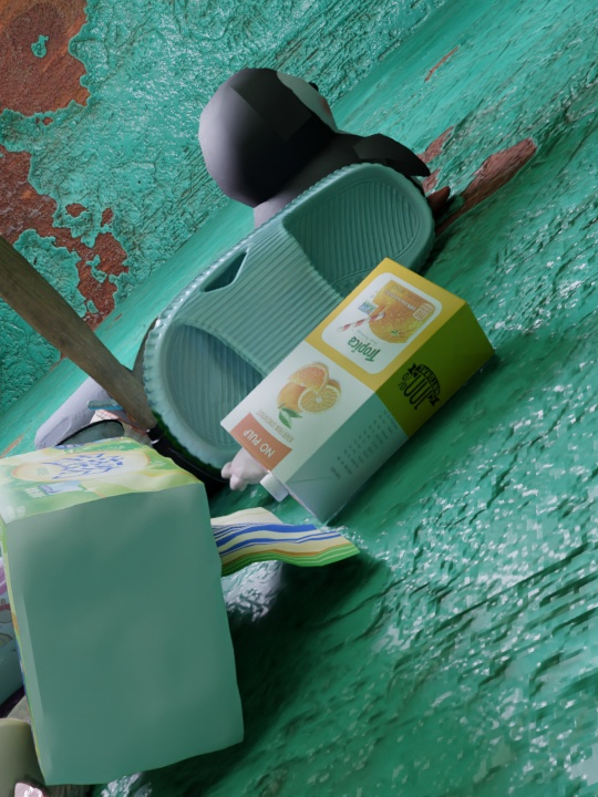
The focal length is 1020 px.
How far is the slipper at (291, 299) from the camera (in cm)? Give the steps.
Opposite edges: (404, 175), (163, 420)
Physical span across the view ≈ 21.9 cm
Span in the image = sqrt((404 - 163)^2 + (420 - 175)^2) = 344 px
Depth = focal length * physical span / span in the image = 1020 * 21.9 / 344 = 64.9 cm
